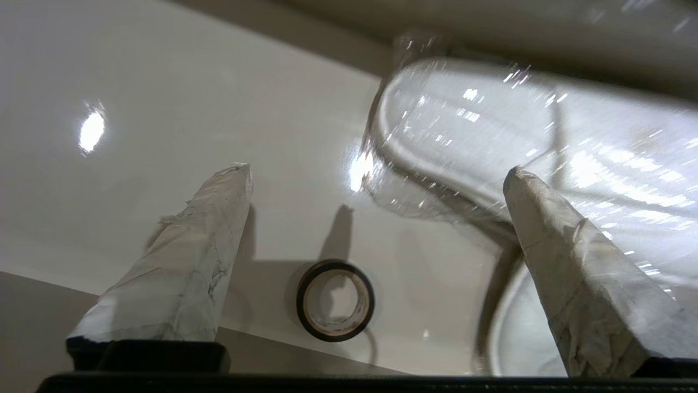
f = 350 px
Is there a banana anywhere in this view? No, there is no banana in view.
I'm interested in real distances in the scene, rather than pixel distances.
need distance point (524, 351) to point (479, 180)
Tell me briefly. ~14.6 centimeters
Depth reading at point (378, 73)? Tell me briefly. The camera is 29.3 centimeters from point (378, 73).
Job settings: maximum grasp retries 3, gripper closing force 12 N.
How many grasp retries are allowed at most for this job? At most 3 grasp retries are allowed.
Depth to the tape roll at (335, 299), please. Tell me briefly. It's 28.8 centimeters away.
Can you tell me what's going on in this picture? Two gripper fingers wrapped in whitish material reach over a glossy pale surface holding a dark-rimmed roll of tape, with a pale item in shiny clear plastic on the right.
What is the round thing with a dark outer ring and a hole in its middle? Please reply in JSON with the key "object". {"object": "roll of tape"}
